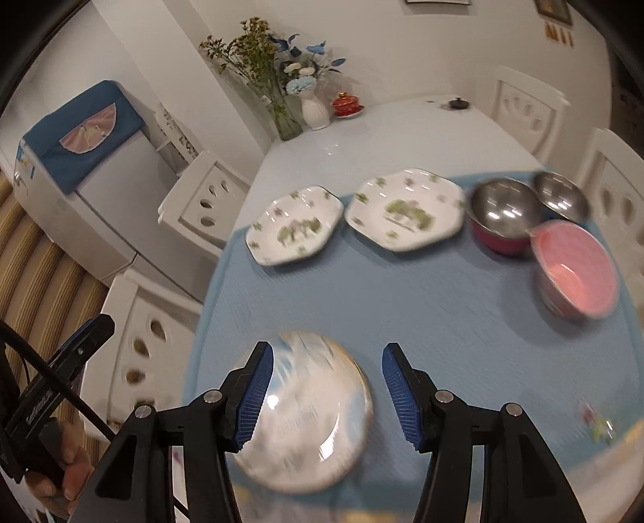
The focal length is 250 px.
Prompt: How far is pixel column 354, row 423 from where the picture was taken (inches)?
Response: The depth is 8.7 in.

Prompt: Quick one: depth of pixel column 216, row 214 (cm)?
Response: It's about 65.6 cm away.

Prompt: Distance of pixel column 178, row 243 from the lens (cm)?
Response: Close to 103.0 cm.

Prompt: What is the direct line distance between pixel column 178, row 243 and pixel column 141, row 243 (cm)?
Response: About 21.7 cm apart.

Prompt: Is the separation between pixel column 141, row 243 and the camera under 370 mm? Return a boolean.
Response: False

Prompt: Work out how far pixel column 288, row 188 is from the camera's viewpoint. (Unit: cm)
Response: It's about 59.2 cm away.

